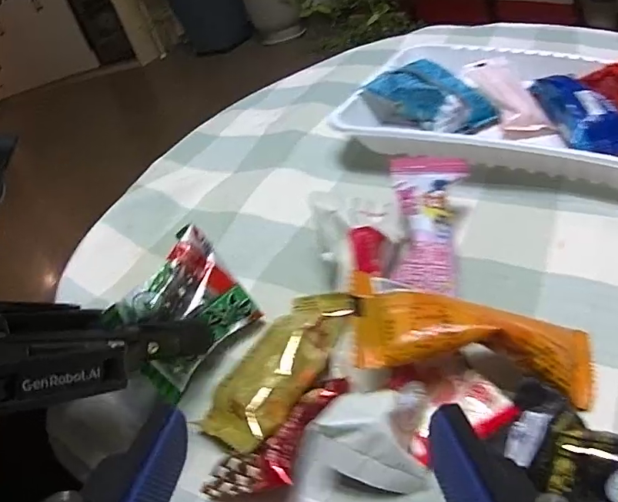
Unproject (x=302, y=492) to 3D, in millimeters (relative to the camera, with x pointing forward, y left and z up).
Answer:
(182, 2, -102)

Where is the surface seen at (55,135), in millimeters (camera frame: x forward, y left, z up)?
(2401, 1463, 695)

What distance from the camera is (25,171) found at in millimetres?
2185

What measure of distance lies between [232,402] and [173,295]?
0.067 meters

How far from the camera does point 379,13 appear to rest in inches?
71.96

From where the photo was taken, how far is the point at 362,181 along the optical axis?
35.1 centimetres

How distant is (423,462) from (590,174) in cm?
21.6

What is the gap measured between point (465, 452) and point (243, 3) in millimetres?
2577

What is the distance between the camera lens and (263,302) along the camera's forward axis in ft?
0.917

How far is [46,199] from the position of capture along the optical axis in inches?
71.24

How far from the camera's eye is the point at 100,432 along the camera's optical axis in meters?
0.224

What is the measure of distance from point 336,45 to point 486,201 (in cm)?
189.8

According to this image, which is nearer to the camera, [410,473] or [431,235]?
[410,473]

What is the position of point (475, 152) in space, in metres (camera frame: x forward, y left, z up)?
(0.301, -0.112, 0.068)

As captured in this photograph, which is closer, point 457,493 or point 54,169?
point 457,493

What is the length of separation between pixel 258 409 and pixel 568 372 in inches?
5.38

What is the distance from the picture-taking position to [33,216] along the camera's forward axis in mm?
1730

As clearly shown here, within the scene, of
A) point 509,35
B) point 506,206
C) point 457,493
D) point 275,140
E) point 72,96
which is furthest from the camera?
point 72,96

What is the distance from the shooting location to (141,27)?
2.700m

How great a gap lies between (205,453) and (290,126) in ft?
1.012

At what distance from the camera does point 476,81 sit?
0.378 m

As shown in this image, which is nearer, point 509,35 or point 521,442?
point 521,442

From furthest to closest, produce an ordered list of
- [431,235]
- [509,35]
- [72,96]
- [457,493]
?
[72,96] → [509,35] → [431,235] → [457,493]
